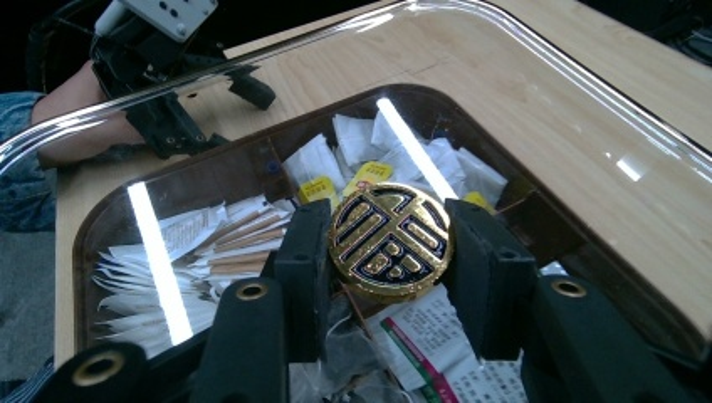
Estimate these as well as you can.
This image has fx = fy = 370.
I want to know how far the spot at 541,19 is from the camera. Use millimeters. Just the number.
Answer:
425
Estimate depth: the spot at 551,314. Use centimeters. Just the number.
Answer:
6.1
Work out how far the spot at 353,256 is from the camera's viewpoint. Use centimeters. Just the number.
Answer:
9.0
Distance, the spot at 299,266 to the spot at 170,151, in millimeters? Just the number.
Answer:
242
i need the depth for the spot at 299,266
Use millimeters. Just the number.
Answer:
71
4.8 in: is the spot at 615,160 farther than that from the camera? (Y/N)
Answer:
Y
